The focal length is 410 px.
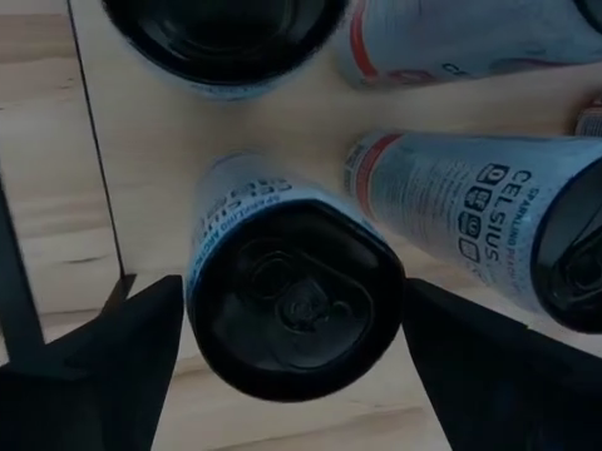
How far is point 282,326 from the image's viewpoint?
0.328 ft

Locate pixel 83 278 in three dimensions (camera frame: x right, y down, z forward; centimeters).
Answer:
(-15.8, 3.9, 28.0)

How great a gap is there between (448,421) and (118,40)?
23.0cm

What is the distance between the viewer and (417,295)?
0.335ft

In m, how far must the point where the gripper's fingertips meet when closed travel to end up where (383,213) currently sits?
0.112

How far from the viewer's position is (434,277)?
35.0cm

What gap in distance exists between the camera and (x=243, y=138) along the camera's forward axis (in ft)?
0.794

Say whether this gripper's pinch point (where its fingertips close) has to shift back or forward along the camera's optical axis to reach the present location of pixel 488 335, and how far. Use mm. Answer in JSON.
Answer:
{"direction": "back", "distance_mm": 32}

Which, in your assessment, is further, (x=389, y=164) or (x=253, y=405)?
(x=253, y=405)

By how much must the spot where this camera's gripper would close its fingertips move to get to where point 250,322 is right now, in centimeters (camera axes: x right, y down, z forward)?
(-1.3, 0.4, -1.1)

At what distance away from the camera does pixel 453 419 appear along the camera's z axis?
0.088 m

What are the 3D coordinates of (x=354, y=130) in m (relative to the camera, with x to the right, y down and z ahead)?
(0.033, -0.059, 0.258)

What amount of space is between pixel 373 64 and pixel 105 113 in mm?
146

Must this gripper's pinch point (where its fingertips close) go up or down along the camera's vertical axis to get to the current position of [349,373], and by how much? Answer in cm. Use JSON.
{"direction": "down", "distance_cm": 1.7}

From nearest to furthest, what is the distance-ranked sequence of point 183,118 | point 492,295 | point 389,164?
1. point 389,164
2. point 183,118
3. point 492,295

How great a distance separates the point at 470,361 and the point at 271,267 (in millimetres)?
47

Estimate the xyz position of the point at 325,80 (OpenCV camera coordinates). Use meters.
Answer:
(0.014, -0.087, 0.246)

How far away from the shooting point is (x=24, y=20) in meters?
0.235

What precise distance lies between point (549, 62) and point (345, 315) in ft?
0.317

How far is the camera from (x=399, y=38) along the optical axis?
0.556 feet

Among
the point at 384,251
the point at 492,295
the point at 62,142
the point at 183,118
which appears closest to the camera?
the point at 384,251

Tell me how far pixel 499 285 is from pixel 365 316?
5.5cm

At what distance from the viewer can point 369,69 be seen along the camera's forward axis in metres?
0.209

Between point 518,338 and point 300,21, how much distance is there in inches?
2.99

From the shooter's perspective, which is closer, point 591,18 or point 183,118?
point 591,18

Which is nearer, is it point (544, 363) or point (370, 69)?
point (544, 363)

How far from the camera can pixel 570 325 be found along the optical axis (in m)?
0.125
